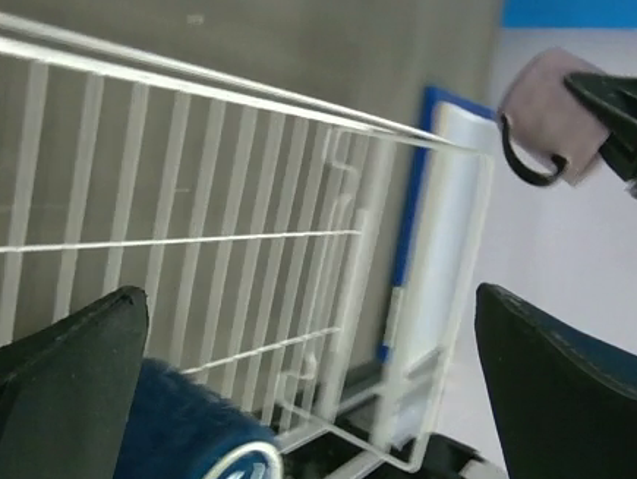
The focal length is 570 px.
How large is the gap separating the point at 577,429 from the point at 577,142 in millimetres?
400

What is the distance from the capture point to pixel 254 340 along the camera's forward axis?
1.541 feet

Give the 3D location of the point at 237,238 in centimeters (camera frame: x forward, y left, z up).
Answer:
(42.0, 5.9, 0.1)

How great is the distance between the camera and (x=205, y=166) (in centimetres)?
38.0

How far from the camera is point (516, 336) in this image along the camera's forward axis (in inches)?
4.64

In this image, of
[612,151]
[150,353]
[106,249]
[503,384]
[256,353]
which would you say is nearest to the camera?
[503,384]

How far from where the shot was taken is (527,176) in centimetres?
46.1

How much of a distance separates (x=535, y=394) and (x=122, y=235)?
0.919 ft

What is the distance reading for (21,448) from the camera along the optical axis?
0.284ft

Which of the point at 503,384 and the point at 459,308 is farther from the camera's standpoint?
the point at 459,308

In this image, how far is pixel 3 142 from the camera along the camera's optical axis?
26.8 centimetres

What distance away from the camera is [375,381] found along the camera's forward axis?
68.0cm

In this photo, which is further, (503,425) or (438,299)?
(438,299)

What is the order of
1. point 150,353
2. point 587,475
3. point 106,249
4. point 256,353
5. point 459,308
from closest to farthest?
1. point 587,475
2. point 106,249
3. point 150,353
4. point 256,353
5. point 459,308

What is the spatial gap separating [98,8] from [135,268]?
0.152 m

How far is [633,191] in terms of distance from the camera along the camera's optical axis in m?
0.433

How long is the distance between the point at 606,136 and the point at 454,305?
429 mm

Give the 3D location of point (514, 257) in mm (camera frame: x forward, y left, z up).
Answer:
(814, -277, -25)

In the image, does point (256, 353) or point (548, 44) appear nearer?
point (256, 353)

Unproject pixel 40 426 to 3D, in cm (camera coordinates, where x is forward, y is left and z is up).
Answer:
(9.2, 4.5, -3.0)

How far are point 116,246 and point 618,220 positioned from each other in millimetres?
643

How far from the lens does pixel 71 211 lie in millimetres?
307

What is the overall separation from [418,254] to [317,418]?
221mm
